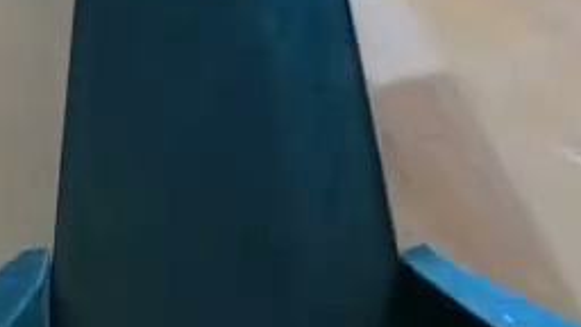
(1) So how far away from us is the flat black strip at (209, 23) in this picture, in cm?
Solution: The flat black strip at (209, 23) sits about 11.0 cm away.
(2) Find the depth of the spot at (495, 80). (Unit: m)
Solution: I'd say 0.122 m.
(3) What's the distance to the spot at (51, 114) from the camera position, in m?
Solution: Maybe 0.118 m.
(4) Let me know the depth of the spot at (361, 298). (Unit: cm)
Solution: 9.1 cm or so.
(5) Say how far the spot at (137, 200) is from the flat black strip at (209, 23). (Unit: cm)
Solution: 3.1 cm
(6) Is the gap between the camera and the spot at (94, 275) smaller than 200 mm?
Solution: yes
